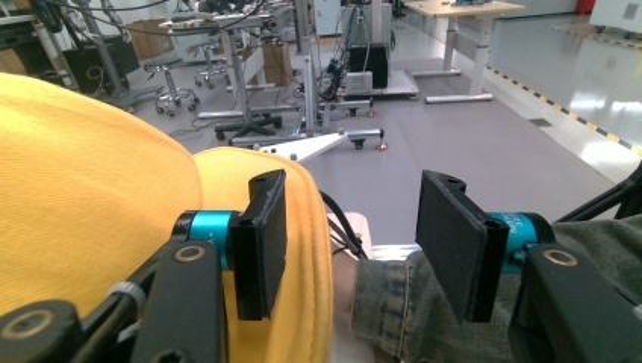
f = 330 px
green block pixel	Not in frame
camera-to-denim-look sleeve cuff distance (metres)	0.27
depth reading for the point at (179, 123) (metres)	2.75
the point at (394, 67) camera distance (metres)	3.51
